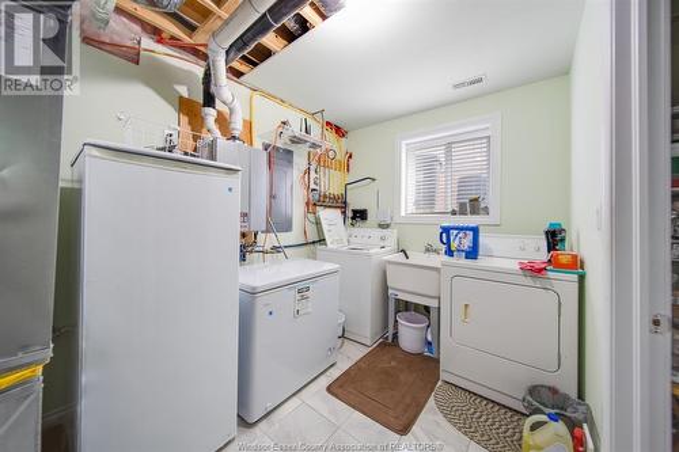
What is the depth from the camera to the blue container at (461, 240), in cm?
199.8
